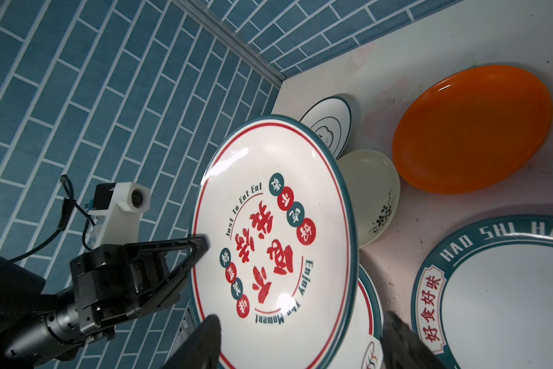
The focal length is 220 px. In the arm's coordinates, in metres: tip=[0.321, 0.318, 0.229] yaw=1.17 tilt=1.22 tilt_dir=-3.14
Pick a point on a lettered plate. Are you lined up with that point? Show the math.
Lettered plate: at (511, 297)
Spot straight below the gripper: (345, 328)
Error right in the image ≈ 0.056 m
Error up in the image ≈ 0.027 m
Image right, in the arm's axes = (cos(yaw), sin(yaw)) = (cos(1.17), sin(1.17)) = (0.390, 0.921)
Image up, in the arm's axes = (-sin(yaw), cos(yaw)) = (-0.921, 0.390)
Move = error right × image right + error up × image up = 0.056 × (0.390, 0.921) + 0.027 × (-0.921, 0.390) = (-0.003, 0.062) m
New position = tip + move = (0.321, 0.318) + (-0.003, 0.062) = (0.318, 0.380) m
Length of the move = √((-0.003)² + 0.062²) = 0.062 m
Lined up (within 0.02 m)? 0.062 ≥ 0.02, so no
